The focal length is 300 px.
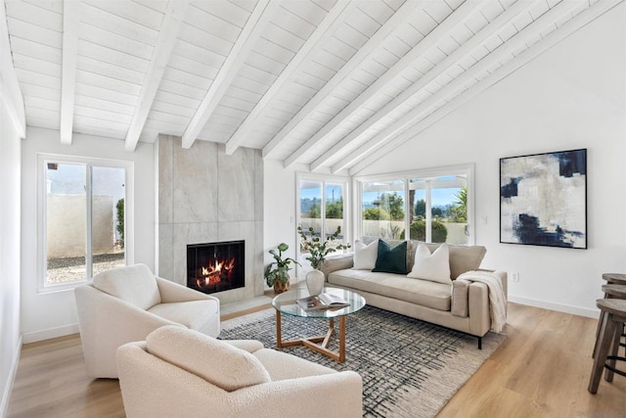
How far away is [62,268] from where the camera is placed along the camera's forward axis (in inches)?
130

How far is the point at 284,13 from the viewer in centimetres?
252

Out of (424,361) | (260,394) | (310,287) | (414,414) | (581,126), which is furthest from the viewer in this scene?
(581,126)

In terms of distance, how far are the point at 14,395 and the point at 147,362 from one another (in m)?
1.94

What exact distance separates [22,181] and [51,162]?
34cm

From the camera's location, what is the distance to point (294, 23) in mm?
2621

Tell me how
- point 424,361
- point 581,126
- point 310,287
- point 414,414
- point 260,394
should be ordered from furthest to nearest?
point 581,126, point 310,287, point 424,361, point 414,414, point 260,394

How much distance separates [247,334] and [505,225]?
3627 mm

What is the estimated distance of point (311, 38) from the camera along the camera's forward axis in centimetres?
269

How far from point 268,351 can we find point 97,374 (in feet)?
4.98

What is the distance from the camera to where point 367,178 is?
19.2ft

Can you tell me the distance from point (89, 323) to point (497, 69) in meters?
5.35

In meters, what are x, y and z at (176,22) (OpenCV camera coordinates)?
(-0.98, -1.35, 2.15)

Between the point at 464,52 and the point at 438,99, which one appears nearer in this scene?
the point at 464,52

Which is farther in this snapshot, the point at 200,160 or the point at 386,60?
the point at 200,160

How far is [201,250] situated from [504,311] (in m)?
3.60

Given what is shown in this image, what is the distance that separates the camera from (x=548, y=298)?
3.79 m

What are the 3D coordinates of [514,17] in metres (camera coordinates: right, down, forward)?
(2.01, -1.91, 2.98)

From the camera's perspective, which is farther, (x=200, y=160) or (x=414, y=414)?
(x=200, y=160)

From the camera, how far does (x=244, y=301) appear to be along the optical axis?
4293 millimetres

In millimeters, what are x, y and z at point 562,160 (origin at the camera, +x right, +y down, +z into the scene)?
(3042, -595, 3637)

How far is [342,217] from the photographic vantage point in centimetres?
605

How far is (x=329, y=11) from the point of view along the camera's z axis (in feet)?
8.39
